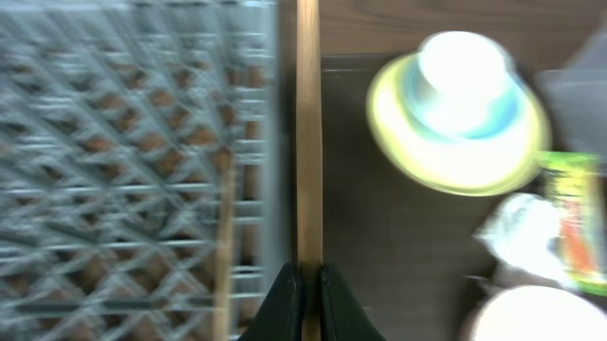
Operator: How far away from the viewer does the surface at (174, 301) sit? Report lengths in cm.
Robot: 26.7 centimeters
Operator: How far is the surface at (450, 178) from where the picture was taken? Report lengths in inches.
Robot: 12.4 inches
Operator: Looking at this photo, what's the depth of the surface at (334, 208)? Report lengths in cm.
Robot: 30.7 centimeters
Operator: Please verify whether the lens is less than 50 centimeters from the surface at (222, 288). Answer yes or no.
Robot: Yes
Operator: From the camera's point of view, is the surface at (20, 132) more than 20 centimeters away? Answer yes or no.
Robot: Yes
